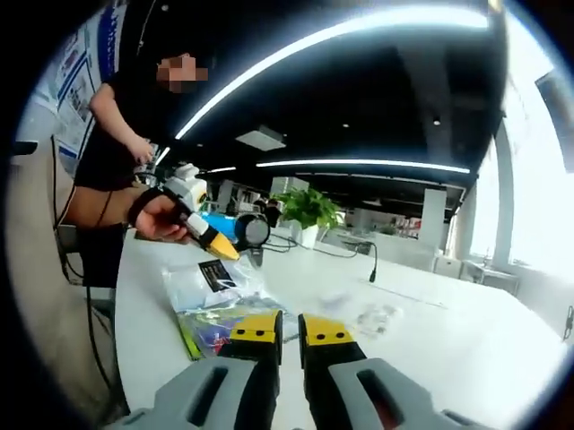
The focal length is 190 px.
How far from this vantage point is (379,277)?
0.600 metres

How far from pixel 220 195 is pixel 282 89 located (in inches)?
157.26

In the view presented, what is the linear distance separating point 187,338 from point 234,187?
18.728 feet

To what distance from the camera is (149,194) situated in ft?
0.803

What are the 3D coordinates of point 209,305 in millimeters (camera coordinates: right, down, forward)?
(-116, 110, 213)

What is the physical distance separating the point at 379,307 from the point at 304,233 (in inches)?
27.81

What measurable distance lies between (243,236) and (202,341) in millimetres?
323

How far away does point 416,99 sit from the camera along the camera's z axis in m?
1.796

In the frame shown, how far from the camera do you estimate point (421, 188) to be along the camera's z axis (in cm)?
442.6

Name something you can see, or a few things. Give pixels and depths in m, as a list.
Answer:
- bench (430, 345): 0.187 m

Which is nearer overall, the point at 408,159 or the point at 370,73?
the point at 370,73

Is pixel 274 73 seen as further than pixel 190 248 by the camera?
Yes

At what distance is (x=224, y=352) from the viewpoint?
0.061m

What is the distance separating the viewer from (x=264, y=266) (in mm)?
494

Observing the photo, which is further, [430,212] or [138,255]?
[430,212]

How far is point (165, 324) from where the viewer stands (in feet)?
0.510

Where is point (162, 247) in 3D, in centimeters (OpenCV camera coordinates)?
(-35.6, 6.9, 40.7)

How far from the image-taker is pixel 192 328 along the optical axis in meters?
0.161
